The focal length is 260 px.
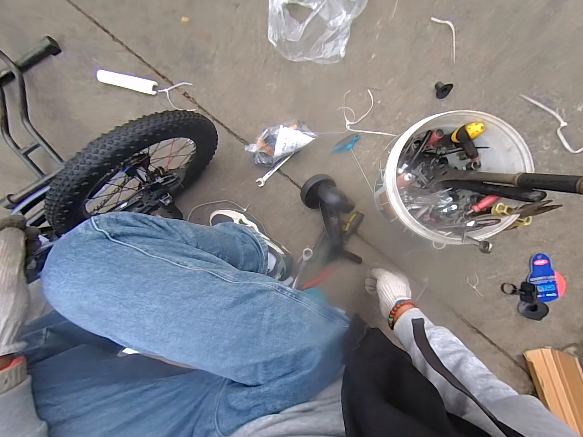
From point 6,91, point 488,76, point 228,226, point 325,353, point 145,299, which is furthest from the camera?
point 6,91

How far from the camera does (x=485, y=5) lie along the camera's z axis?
2.528ft

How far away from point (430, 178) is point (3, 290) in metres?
0.844

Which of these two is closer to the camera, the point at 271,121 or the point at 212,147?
the point at 212,147

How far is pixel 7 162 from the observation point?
92.1 centimetres

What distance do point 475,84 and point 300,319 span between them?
84.8cm

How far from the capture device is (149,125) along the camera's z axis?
463 mm

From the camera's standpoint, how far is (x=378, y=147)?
771 millimetres

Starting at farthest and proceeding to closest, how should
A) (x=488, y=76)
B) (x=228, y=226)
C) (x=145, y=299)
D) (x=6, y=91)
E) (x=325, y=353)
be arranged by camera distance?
(x=6, y=91) > (x=488, y=76) > (x=228, y=226) > (x=325, y=353) > (x=145, y=299)

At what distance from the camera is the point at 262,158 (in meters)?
0.768

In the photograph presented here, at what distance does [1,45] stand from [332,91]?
1091 millimetres

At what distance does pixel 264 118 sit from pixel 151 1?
0.550 metres

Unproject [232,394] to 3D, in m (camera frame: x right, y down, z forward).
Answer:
(-0.079, 0.238, 0.349)

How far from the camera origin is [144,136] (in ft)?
1.507

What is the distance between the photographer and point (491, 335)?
0.729 metres

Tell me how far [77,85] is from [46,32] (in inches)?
7.64

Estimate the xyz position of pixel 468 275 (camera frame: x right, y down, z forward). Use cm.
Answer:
(50.5, 16.2, 73.9)

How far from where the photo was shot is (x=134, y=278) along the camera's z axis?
0.315 m

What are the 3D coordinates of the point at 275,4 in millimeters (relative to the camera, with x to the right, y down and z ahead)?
(-47, -637, 771)

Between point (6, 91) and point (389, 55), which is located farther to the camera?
point (6, 91)

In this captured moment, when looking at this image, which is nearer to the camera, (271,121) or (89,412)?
(89,412)

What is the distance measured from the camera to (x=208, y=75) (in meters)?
0.838

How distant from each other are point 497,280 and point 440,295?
15.8cm
